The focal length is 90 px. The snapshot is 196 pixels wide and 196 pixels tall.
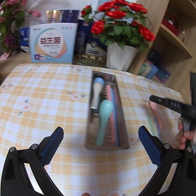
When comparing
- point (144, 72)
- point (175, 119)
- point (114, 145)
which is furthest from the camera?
point (144, 72)

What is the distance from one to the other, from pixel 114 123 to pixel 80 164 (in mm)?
148

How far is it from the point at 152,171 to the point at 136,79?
433 mm

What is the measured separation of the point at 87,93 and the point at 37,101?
0.174 meters

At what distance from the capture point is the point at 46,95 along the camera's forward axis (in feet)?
0.897

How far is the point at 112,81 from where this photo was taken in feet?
1.237

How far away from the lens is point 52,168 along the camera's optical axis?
0.140m

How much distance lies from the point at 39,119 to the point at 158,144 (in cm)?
26.3

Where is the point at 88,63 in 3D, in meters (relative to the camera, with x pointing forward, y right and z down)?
(0.539, -0.061, -0.213)

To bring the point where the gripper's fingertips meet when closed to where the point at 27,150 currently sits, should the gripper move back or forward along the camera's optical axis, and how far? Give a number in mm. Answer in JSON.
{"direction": "back", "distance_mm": 76}

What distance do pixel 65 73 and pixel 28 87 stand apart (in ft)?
0.559

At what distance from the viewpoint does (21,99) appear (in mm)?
234

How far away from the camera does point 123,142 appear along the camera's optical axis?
194 mm

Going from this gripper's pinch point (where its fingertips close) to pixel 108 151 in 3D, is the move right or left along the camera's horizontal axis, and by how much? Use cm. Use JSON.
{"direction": "right", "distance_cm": 2.2}

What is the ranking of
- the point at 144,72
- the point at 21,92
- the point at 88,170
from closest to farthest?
the point at 88,170 < the point at 21,92 < the point at 144,72

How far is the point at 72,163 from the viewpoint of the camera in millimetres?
162

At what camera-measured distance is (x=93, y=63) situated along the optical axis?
1.817 ft

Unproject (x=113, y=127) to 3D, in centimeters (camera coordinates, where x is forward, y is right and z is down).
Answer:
(24.9, 4.3, 8.2)

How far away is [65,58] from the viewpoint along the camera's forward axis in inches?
18.83

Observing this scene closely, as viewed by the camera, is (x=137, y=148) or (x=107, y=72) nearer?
(x=137, y=148)

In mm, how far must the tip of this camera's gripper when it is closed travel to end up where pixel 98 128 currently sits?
118

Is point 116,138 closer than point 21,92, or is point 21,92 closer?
point 116,138

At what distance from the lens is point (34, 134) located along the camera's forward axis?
18.1 cm

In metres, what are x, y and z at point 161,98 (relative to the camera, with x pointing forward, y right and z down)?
(0.197, 0.160, 0.000)

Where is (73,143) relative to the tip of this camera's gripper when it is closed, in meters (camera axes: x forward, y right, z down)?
(0.067, -0.062, 0.068)

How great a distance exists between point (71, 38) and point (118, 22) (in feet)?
0.833
